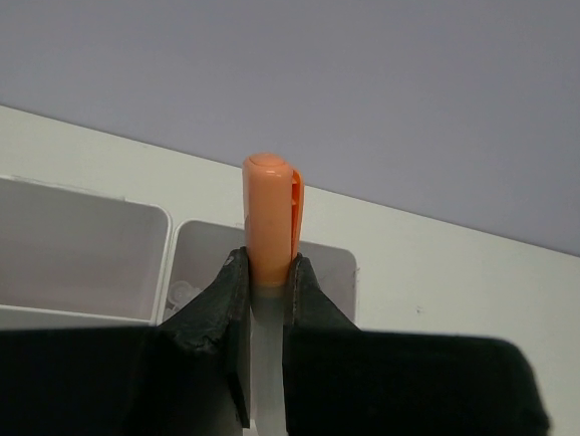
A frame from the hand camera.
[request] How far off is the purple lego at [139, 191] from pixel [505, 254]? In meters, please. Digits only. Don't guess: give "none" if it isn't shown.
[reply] none
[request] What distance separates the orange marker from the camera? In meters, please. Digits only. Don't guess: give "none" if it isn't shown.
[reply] 0.123
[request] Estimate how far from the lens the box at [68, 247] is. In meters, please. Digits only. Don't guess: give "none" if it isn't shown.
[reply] 0.191
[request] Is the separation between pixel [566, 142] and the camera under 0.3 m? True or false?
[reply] False.
